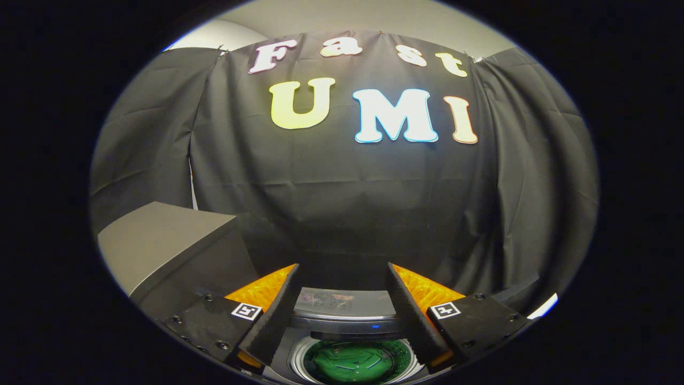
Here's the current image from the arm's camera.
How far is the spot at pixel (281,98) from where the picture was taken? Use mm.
Approx. 655 mm.

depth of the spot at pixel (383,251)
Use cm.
Approx. 77 cm.

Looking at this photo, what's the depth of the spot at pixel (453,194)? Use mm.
Approx. 724 mm.

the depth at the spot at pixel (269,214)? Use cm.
Approx. 76 cm.

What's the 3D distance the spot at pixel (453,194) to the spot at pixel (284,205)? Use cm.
Approx. 81 cm.

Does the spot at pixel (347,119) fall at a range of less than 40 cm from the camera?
Nope.

